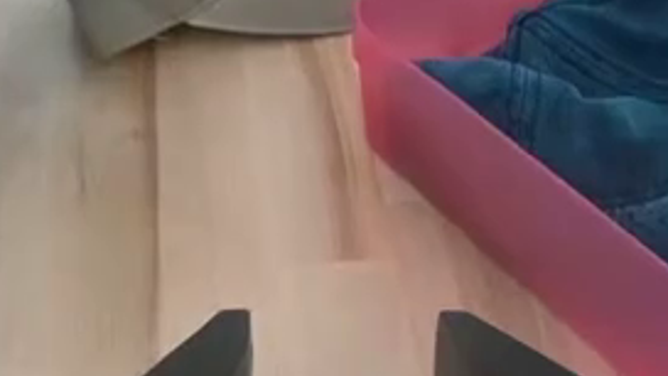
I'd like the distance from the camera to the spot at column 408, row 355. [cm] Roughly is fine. 29 cm
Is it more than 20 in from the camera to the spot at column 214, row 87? Nope
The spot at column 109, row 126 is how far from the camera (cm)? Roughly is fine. 35 cm
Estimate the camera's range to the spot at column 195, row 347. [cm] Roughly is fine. 9 cm
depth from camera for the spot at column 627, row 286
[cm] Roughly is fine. 25 cm
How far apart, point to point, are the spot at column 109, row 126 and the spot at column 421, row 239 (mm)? 145 mm
